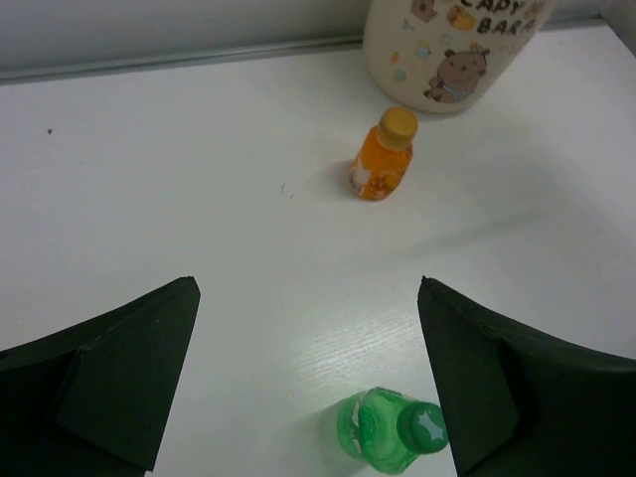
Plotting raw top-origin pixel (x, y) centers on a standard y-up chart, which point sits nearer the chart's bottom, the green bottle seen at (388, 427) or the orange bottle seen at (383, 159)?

the orange bottle

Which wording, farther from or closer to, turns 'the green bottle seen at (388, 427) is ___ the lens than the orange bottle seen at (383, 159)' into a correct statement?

closer to

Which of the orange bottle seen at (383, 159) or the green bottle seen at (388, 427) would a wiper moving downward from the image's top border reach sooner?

the orange bottle

